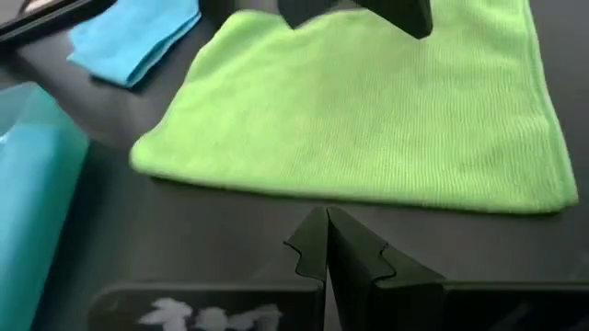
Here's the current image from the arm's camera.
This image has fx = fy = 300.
<question>How much distance separates the camera from the point at (54, 109)?</question>
<answer>0.272 metres</answer>
<question>Give the depth of the point at (472, 169) relative to the camera.</question>
<answer>0.183 metres</answer>
<question>Estimate how far from the lens the point at (3, 218) is.</question>
<answer>0.206 metres</answer>
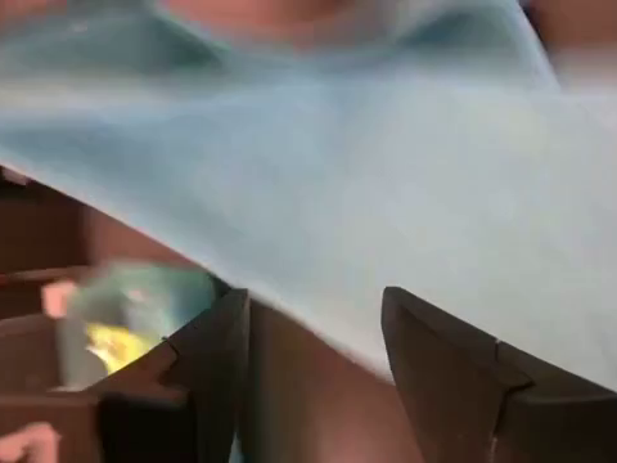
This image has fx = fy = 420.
<question>How much distance separates the camera from the point at (184, 283)?</question>
<answer>0.291 metres</answer>
<question>Give the depth of the point at (613, 257) relative to the camera.</question>
<answer>0.138 metres</answer>
<question>Estimate how far from the lens the point at (386, 157) is.</question>
<answer>0.196 metres</answer>
